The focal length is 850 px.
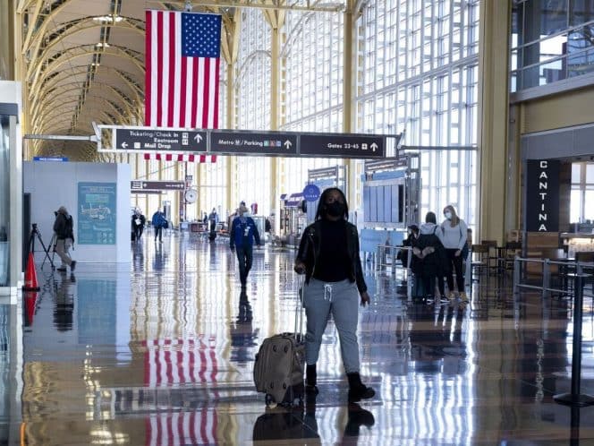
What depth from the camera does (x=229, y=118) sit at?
54793 millimetres

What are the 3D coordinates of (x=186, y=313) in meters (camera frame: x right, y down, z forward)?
(-1.68, 1.38, 12.93)

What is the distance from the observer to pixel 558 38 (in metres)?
22.8

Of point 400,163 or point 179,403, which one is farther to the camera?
point 400,163

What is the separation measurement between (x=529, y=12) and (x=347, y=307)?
64.3 ft

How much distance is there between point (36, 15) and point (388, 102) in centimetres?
1867

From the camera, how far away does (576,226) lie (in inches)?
966

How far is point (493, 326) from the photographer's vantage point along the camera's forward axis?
11.9 meters

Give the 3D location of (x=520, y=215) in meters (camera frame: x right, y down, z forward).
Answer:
(6.49, -0.22, 24.85)

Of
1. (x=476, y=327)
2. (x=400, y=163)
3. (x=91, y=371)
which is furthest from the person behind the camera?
(x=400, y=163)

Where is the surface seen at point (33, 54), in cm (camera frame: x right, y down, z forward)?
(-1597, -1023, 5146)

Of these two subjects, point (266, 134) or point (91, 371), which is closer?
point (91, 371)

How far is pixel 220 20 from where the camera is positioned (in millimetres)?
21930

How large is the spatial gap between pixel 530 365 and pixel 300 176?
3445 centimetres

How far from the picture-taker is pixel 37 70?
58.4 meters

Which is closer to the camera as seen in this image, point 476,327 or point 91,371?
point 91,371

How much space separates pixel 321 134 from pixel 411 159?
11.9 ft

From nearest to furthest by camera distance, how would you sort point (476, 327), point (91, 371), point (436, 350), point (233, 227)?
point (91, 371) → point (436, 350) → point (476, 327) → point (233, 227)

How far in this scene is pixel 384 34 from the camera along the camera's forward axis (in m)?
32.3

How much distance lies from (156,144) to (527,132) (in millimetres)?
10560

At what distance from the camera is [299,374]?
690 centimetres

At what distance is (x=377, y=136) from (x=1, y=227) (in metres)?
12.3

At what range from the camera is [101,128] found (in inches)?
881
